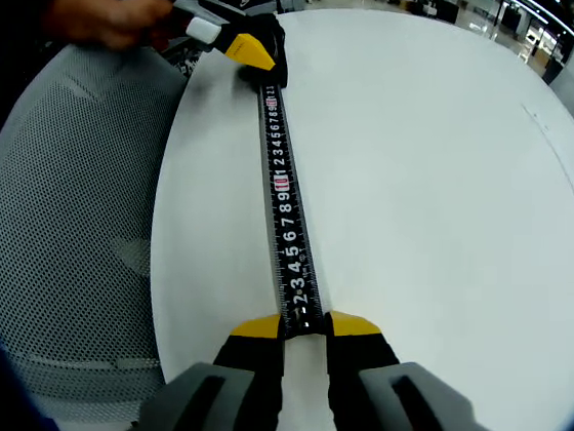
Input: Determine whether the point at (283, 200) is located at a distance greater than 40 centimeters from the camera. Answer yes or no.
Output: no
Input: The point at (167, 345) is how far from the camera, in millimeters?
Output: 130
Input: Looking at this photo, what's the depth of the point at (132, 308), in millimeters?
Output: 145
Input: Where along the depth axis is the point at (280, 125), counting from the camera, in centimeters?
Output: 18.4
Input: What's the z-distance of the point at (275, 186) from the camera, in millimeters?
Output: 157
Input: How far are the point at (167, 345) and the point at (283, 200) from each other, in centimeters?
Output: 14.8
